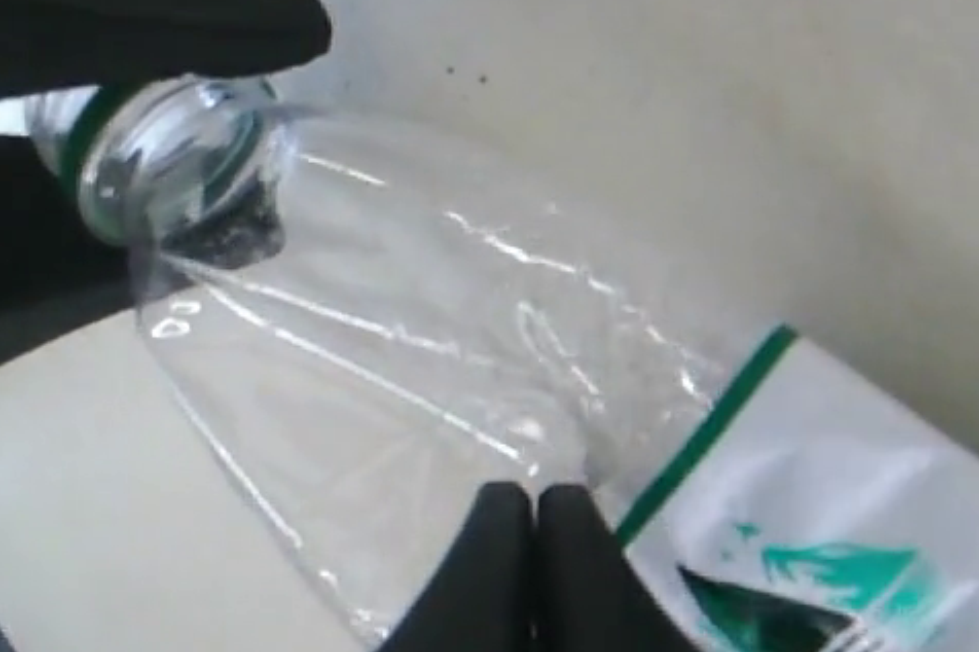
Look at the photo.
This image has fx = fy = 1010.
how far is the label at [885, 638] off the gripper centerline, left or right (cm)? Tell me briefly. From here, 3.3 centimeters to the right.
